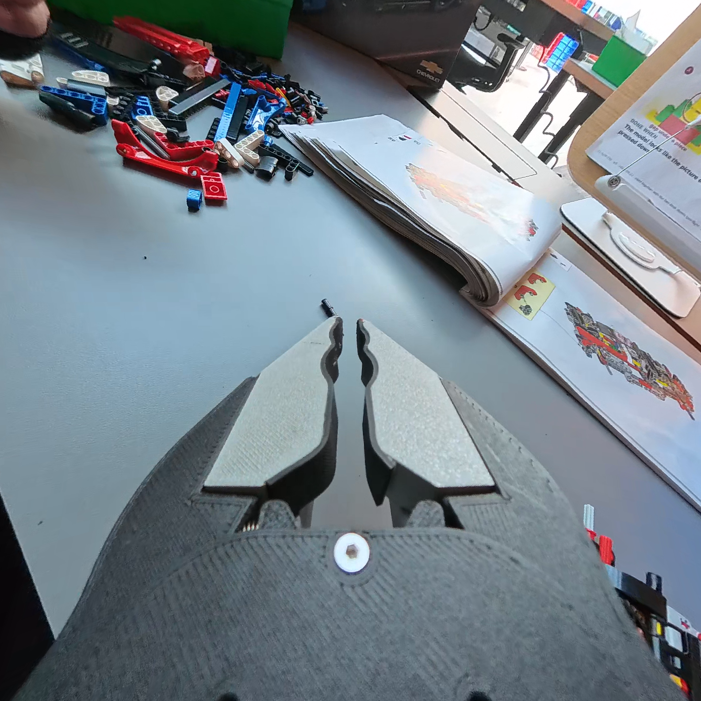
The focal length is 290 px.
Query: How much distance separates the camera from the surface at (113, 542), in mm?
Result: 54 millimeters
Query: I'd like the distance from the camera to the surface at (413, 307). Answer in mm.
Result: 242 millimeters
Query: I need the actual distance from the surface at (413, 307) to the surface at (640, 127), not the on-screen one. Answer in mm.
Result: 362 millimeters
Query: Say which is nearer to the lens: the surface at (458, 144) or the surface at (640, 127).
Result: the surface at (640, 127)
Query: Say which is more distant from the camera: the surface at (625, 171) or the surface at (293, 318).
Result: the surface at (625, 171)
Query: Estimate the distance between the camera and the surface at (114, 459). Answer in mm.
Result: 132 millimeters
